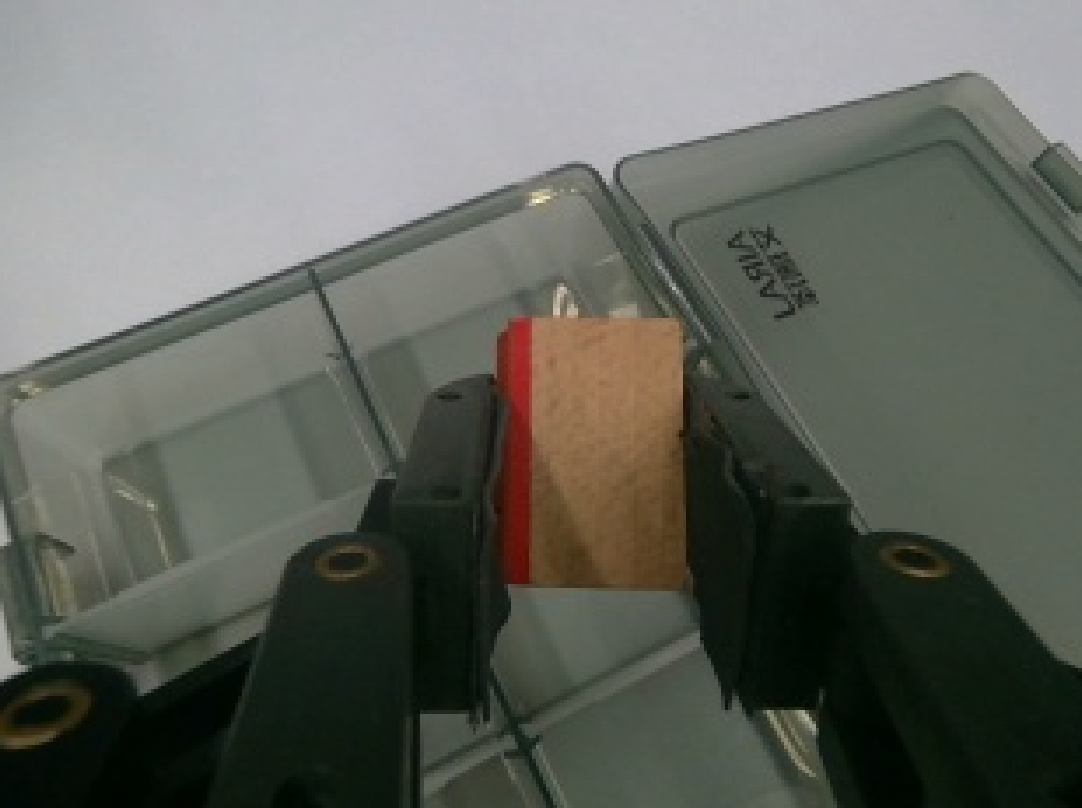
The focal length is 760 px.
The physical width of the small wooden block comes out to 1.9 cm.
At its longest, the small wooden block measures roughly 2.9 cm.
